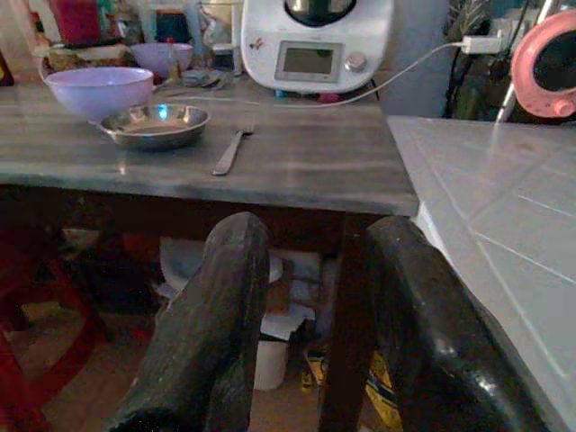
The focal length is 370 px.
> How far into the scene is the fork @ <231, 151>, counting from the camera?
427 mm.
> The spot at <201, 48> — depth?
Maybe 852 mm.
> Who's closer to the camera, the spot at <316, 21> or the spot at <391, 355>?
The spot at <391, 355>, it seems.
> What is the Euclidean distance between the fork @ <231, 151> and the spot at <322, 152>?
Looks like 109 mm.
